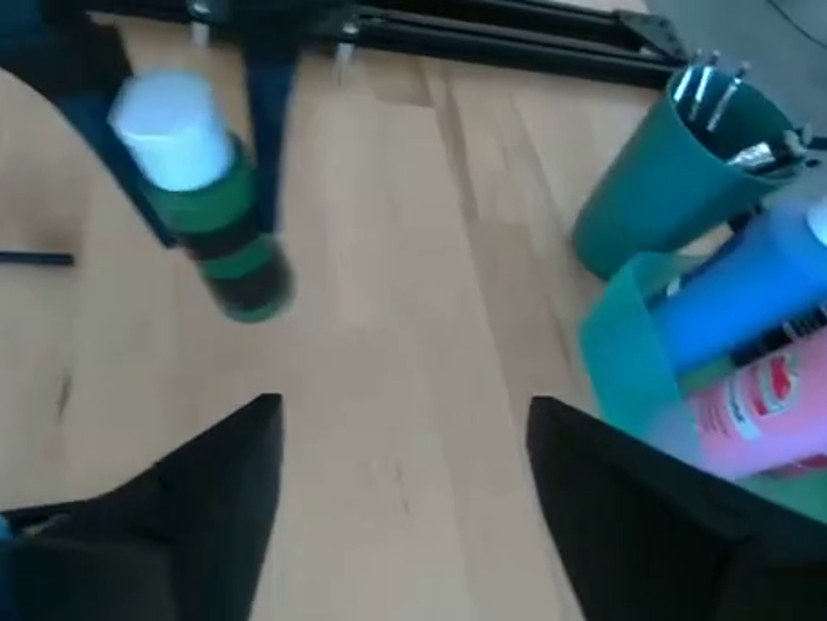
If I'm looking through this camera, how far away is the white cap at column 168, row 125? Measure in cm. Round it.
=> ~15cm
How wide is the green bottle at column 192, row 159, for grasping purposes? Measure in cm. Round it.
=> ~3cm
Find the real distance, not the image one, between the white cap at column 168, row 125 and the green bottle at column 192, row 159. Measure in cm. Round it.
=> ~1cm
